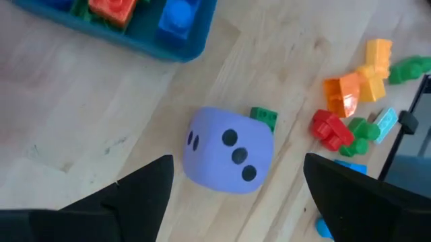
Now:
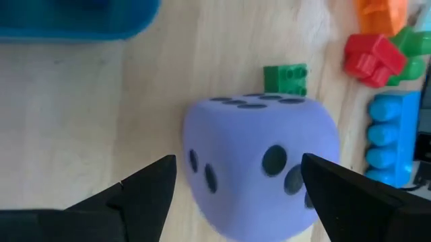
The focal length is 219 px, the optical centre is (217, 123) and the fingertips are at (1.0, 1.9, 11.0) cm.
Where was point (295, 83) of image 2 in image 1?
[267, 121]
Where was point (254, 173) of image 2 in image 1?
[217, 140]
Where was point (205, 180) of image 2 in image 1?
[192, 145]
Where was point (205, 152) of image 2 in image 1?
[197, 129]
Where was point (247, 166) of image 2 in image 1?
[214, 135]
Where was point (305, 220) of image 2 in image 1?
[241, 186]
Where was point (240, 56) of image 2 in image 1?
[238, 95]
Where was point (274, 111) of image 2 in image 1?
[240, 117]
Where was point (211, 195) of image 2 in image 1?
[193, 153]
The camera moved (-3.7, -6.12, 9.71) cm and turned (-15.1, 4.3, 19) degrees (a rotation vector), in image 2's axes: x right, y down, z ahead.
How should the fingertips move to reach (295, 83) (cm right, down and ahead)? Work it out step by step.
In image 1: (267, 121)
Lens distortion: small
With the camera's turn undone = (267, 121) rotated by (15.1, -4.3, -19) degrees = (239, 49)
Shift in x = 239 − 295 = -56 px
Pixels from centre = 239 − 217 = 22 px
Depth = (focal length × move right − pixels from centre × move ahead) / shift = (219 × (-3.7) − 22 × 9.71) / (-56) = (-810.3 − 213.62) / (-56) = -1023.92 / (-56) = 18.3 cm
Right of the camera = (x − centre x) × depth / focal length = (295 − 217) × 18.3 / 219 = 6.5 cm
Down from the camera = (y − centre y) × depth / focal length = (83 − 123) × 18.3 / 219 = -3.3 cm
Offset = (right, down, depth) − fingertips = (6.5, -3.3, 18.3) − (1.0, 1.9, 11.0) = (5.5, -5.2, 7.3) cm
Between the fingers? no
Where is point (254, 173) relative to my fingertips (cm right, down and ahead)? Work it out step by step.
In image 1: (217, 140)
Lens distortion: small
With the camera's turn undone = (217, 140) rotated by (15.1, -4.3, -19) degrees = (197, 85)
Shift in y = 85 − 173 = -88 px
Pixels from centre = 85 − 123 = -38 px
Depth = (focal length × move down − pixels from centre × move ahead) / shift = (219 × (-6.12) − (-38) × 9.71) / (-88) = (-1340.28 − (-368.98)) / (-88) = -971.3 / (-88) = 11.0 cm
Right of the camera = (x − centre x) × depth / focal length = (254 − 217) × 11.0 / 219 = 1.9 cm
Down from the camera = (y − centre y) × depth / focal length = (173 − 123) × 11.0 / 219 = 2.5 cm
Offset = (right, down, depth) − fingertips = (1.9, 2.5, 11.0) − (1.0, 1.9, 11.0) = (0.9, 0.6, 0.0) cm
Between the fingers? yes
